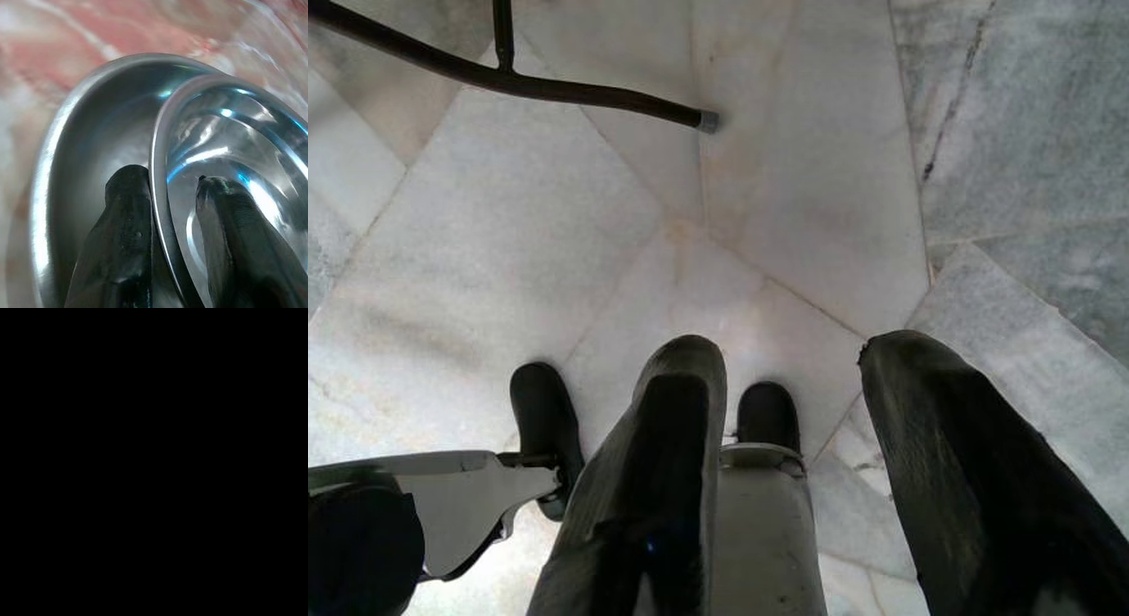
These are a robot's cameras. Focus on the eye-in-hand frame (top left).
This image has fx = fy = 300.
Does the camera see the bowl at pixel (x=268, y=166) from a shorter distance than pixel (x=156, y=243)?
No.
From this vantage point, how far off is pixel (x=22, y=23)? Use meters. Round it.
I'd say 0.17 meters.
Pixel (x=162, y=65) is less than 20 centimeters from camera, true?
Yes.
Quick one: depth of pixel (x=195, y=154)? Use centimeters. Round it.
Maybe 15 centimeters.
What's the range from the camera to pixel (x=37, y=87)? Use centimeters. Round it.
15 centimeters from the camera.
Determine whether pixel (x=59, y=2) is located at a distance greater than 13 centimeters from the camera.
Yes.
